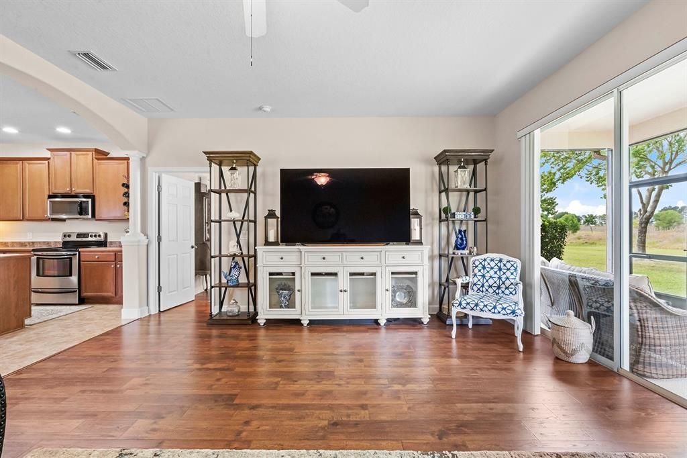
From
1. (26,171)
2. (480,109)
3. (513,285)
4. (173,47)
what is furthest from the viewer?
(26,171)

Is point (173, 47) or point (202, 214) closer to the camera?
point (173, 47)

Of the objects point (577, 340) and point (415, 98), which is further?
point (415, 98)

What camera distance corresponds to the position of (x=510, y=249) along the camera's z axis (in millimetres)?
4145

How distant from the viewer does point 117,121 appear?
3982 mm

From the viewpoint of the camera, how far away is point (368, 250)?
403cm

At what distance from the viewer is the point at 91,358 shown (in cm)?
299

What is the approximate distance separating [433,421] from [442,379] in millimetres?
593

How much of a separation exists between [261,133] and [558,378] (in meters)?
4.21

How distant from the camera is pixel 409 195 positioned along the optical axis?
4324 mm

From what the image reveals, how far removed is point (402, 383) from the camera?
249 cm

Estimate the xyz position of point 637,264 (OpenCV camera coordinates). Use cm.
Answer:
(228, 27, 258)

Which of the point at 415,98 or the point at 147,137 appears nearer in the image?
the point at 415,98

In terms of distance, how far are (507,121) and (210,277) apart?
4346 mm

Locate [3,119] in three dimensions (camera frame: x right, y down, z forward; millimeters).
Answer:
(-4682, -1508, 4570)

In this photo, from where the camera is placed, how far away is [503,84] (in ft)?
11.6

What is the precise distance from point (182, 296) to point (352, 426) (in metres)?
4.20

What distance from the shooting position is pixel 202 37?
8.62 ft

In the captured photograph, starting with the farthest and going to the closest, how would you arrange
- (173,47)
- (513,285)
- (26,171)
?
(26,171)
(513,285)
(173,47)

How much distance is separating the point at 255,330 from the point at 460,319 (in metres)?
2.49

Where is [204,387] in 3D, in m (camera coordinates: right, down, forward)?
(-1.02, 1.16, 2.44)

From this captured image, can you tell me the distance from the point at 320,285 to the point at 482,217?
7.72 feet

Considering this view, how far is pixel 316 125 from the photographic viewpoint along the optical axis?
4.53m
